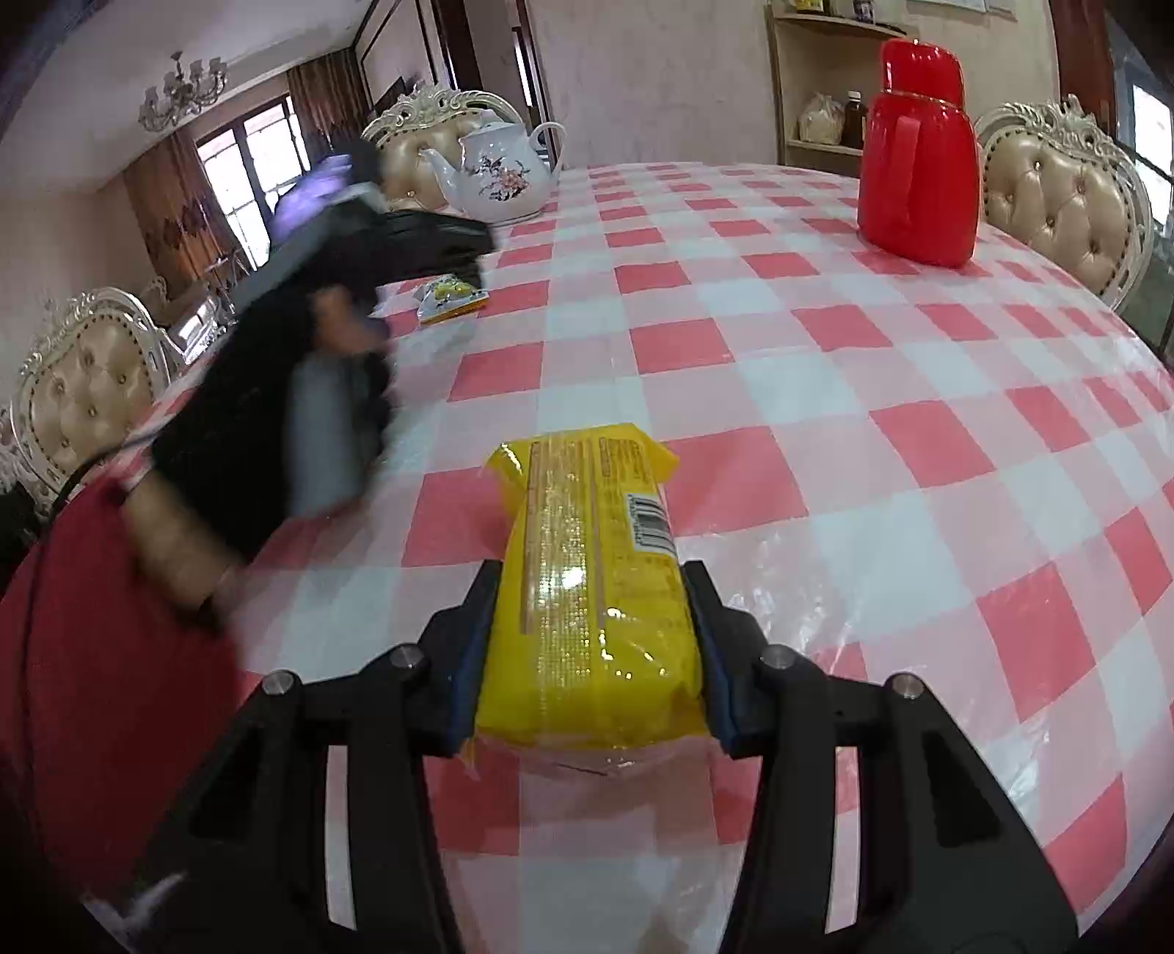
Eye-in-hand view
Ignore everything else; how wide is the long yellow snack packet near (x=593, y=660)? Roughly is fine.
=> I'd put it at 0.04 m.
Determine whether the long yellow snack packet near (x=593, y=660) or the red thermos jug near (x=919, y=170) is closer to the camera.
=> The long yellow snack packet is closest.
